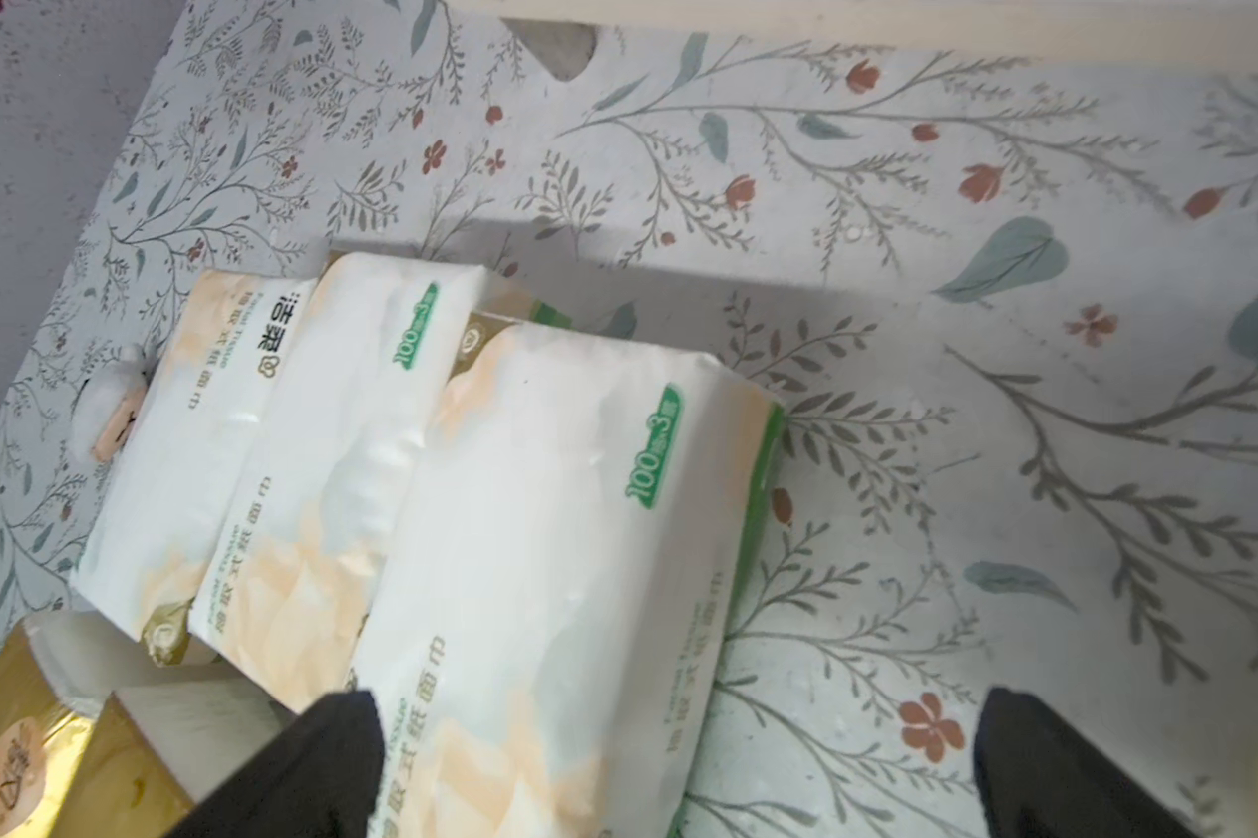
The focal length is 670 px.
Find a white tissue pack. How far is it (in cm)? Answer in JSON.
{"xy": [575, 538], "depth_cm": 16.2}
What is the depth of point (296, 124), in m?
0.413
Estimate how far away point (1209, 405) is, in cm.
15.7
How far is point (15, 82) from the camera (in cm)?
54.2
